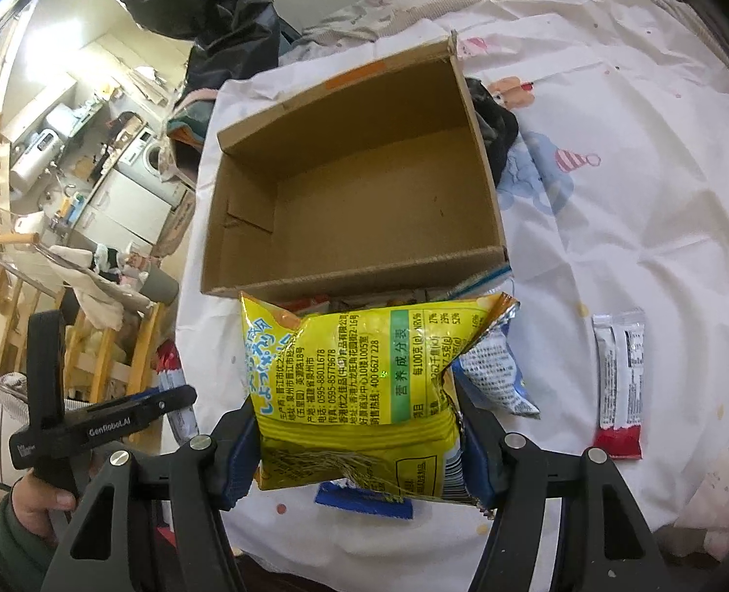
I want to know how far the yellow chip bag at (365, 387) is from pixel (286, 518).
23.7 cm
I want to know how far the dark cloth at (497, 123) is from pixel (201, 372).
49.3 cm
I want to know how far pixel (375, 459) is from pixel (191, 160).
75.8 cm
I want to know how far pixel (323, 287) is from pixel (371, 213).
11.3 cm
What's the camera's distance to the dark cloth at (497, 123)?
27.7 cm
